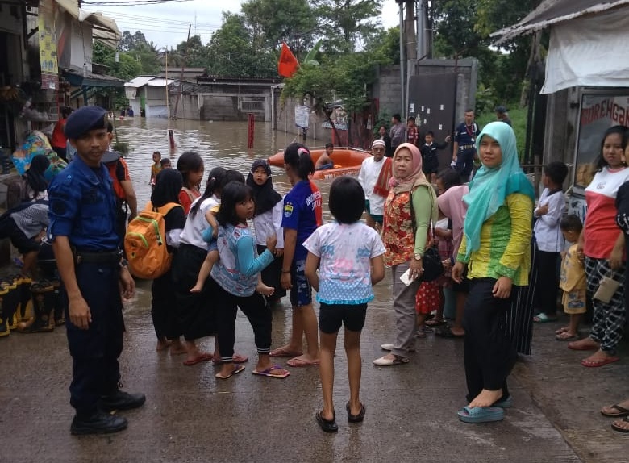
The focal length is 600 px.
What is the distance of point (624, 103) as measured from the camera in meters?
5.41

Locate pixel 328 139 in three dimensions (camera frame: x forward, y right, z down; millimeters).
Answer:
(28453, 672, -4360)

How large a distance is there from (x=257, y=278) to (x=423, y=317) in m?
1.65

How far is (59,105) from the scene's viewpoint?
34.5 feet

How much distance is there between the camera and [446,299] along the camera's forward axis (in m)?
5.22

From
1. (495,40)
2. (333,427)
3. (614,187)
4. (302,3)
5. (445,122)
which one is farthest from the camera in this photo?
(302,3)

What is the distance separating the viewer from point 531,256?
3.84 m

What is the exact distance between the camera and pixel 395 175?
4.38m

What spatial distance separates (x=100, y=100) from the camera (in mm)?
22406

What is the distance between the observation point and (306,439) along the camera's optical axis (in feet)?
11.1

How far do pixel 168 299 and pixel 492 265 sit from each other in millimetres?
2458

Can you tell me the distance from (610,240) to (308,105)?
27542 mm

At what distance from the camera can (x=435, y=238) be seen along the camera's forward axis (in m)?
4.77

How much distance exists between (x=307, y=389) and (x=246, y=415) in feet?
1.73

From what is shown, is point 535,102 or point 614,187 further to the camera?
point 535,102

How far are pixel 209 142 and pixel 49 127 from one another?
60.2 feet

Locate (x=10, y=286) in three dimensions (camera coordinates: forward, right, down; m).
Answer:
(4.87, -2.47, 0.45)

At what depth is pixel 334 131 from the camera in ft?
78.6

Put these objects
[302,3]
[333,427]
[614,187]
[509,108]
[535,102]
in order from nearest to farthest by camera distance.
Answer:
[333,427] → [614,187] → [535,102] → [509,108] → [302,3]

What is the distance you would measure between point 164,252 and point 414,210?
71.9 inches

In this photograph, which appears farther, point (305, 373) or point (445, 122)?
point (445, 122)

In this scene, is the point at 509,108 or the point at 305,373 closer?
the point at 305,373

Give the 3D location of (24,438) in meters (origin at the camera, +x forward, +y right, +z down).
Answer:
(3.36, -1.63, 1.16)
